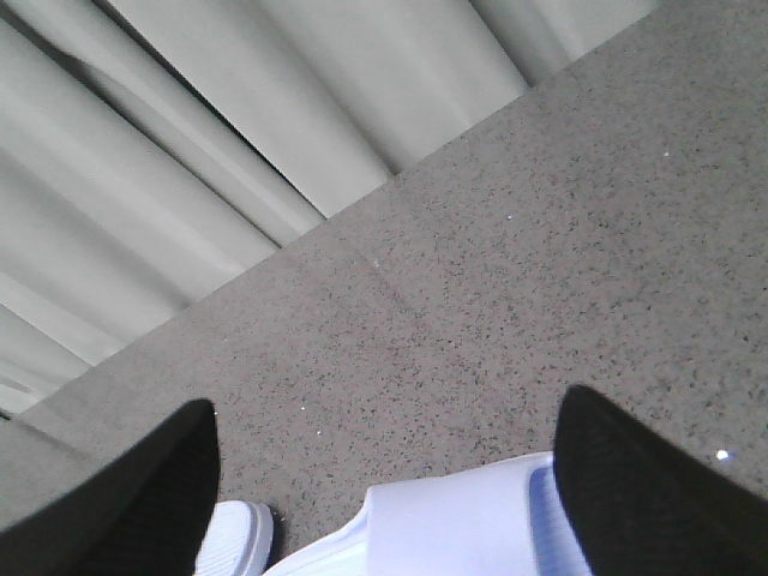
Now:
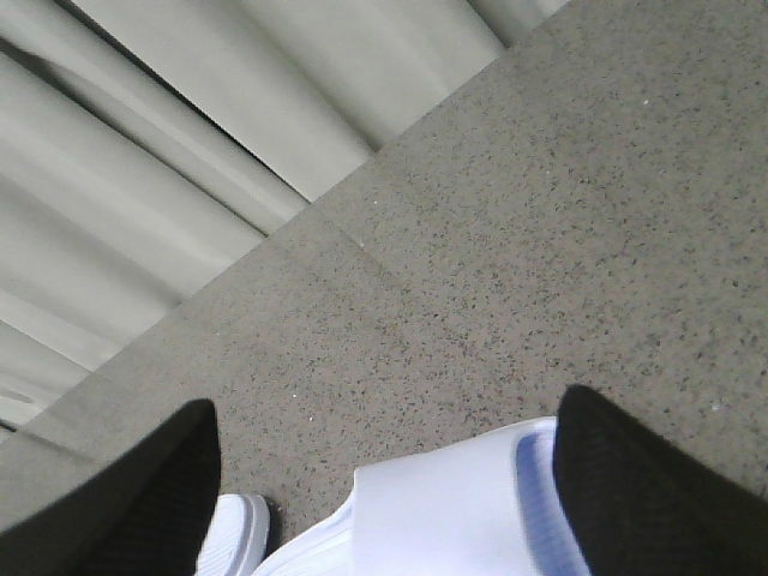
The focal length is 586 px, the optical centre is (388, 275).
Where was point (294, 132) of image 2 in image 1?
[318, 150]
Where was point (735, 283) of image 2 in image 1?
[745, 338]
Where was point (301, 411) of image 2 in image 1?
[309, 424]
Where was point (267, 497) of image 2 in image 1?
[271, 506]
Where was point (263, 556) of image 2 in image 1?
[266, 564]
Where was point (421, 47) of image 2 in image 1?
[449, 79]
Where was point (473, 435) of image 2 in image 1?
[482, 462]
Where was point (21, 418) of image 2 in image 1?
[16, 407]
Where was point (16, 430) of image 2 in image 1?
[10, 418]
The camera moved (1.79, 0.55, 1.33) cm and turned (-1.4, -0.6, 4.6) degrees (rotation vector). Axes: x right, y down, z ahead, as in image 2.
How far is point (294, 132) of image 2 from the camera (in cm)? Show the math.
Same point in image 1: (318, 150)
Lens distortion: small
With the camera's turn undone = (318, 150) rotated by (1.4, 0.6, -4.6) degrees = (313, 141)
Disparity in x = 313 - 294 = 19 px
Pixels from centre = 313 - 388 = -75 px
Depth = (focal length * move right - pixels from centre * move ahead) / disparity = (586 * 1.79 - (-75) * 1.33) / 19 = (1048.94 - (-99.75)) / 19 = 1148.69 / 19 = 60.5 cm
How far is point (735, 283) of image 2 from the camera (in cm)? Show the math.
Same point in image 1: (745, 338)
Lens distortion: small
With the camera's turn undone = (745, 338) rotated by (1.4, 0.6, -4.6) degrees = (756, 295)
Disparity in x = 756 - 735 = 21 px
Pixels from centre = 756 - 388 = 368 px
Depth = (focal length * move right - pixels from centre * move ahead) / disparity = (586 * 1.79 - 368 * 1.33) / 21 = (1048.94 - 489.44) / 21 = 559.5 / 21 = 26.6 cm
